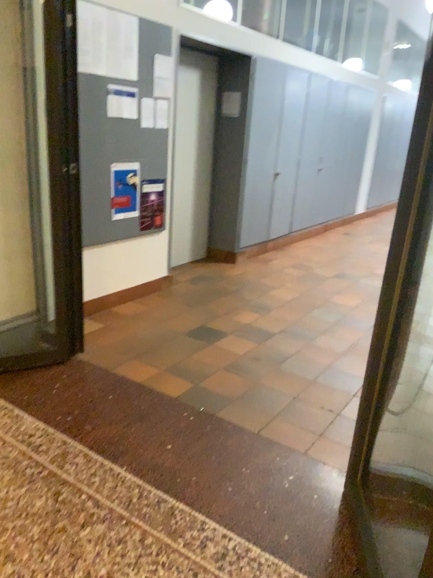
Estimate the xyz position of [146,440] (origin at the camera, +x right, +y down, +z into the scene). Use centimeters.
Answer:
(-33, 75, 228)

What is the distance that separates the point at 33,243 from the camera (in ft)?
9.89

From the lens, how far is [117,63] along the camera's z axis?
3377 millimetres

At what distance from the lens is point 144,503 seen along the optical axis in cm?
189

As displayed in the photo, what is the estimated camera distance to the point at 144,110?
12.2ft

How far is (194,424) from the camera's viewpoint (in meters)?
2.42

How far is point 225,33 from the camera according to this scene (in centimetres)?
411

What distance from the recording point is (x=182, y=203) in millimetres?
4965

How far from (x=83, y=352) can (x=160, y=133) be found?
1.92 metres

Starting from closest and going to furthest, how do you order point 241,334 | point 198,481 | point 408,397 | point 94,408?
point 198,481 < point 94,408 < point 408,397 < point 241,334

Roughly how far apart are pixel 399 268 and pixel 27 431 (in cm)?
181

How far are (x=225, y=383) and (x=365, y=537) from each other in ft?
4.24

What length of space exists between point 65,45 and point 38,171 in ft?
2.25

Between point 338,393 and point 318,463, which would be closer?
point 318,463

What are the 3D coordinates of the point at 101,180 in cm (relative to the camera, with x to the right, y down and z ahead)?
(-84, -75, 352)

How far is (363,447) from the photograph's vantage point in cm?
192

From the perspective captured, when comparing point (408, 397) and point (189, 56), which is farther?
point (189, 56)

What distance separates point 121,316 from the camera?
12.1 feet

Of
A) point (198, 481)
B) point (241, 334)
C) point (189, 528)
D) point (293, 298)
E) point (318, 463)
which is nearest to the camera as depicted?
point (189, 528)

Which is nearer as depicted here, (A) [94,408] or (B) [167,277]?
(A) [94,408]

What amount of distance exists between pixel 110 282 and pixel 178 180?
1487 mm

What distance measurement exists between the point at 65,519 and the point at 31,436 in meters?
0.56

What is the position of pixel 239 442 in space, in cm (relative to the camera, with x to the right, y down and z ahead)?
(11, 77, 230)
